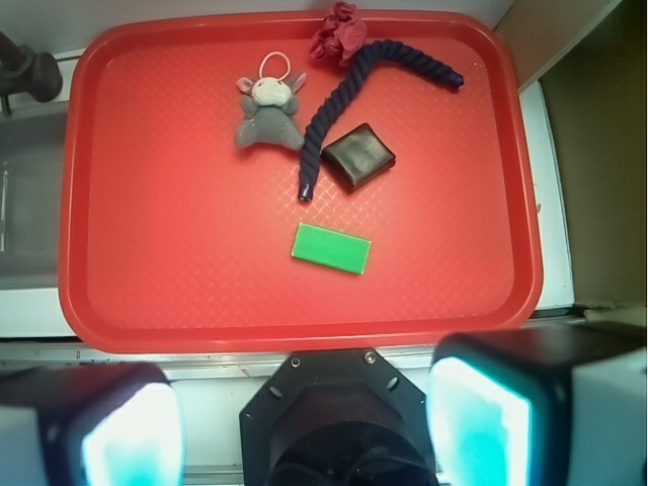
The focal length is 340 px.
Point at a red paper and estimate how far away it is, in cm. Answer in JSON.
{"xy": [339, 30], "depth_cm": 27.1}
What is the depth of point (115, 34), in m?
0.289
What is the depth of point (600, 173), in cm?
26.4
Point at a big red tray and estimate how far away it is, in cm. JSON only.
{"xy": [204, 294], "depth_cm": 28.2}
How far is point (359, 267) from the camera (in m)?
0.280
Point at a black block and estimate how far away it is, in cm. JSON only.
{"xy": [356, 156], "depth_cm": 27.4}
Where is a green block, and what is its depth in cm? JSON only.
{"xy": [331, 248], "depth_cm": 27.9}
